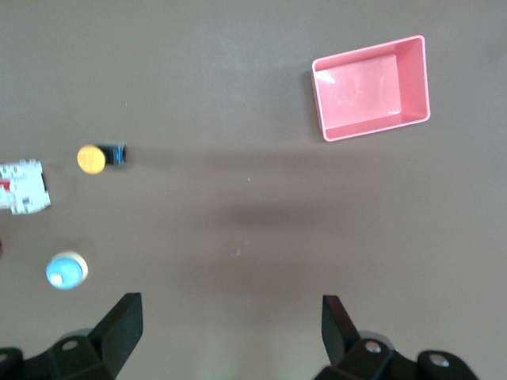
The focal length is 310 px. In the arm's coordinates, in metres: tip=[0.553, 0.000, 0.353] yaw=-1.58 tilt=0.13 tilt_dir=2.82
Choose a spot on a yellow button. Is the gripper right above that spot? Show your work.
Yellow button: at (90, 156)
Where the gripper would land: (255, 175)
Error right in the picture ≈ -0.230 m
Error up in the picture ≈ 0.045 m
Picture right, in the arm's axes = (cos(yaw), sin(yaw)) = (cos(-1.58), sin(-1.58)) = (-0.009, -1.000)
Picture up, in the arm's axes = (-sin(yaw), cos(yaw)) = (1.000, -0.009)
Move = error right × picture right + error up × picture up = -0.230 × (-0.009, -1.000) + 0.045 × (1.000, -0.009) = (0.047, 0.230) m
Target = tip + move = (0.553, 0.000) + (0.047, 0.230) = (0.600, 0.230) m
Length of the move = √(0.047² + 0.230²) = 0.235 m
Lined up (within 0.02 m)? 0.235 ≥ 0.02, so no
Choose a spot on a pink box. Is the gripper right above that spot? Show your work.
Pink box: at (370, 90)
Where the gripper would land: (255, 175)
Error right in the picture ≈ 0.180 m
Error up in the picture ≈ 0.133 m
Picture right, in the arm's axes = (cos(yaw), sin(yaw)) = (cos(-1.58), sin(-1.58)) = (-0.009, -1.000)
Picture up, in the arm's axes = (-sin(yaw), cos(yaw)) = (1.000, -0.009)
Move = error right × picture right + error up × picture up = 0.180 × (-0.009, -1.000) + 0.133 × (1.000, -0.009) = (0.131, -0.181) m
Target = tip + move = (0.553, 0.000) + (0.131, -0.181) = (0.684, -0.181) m
Length of the move = √(0.131² + (-0.181)²) = 0.223 m
Lined up (within 0.02 m)? 0.223 ≥ 0.02, so no
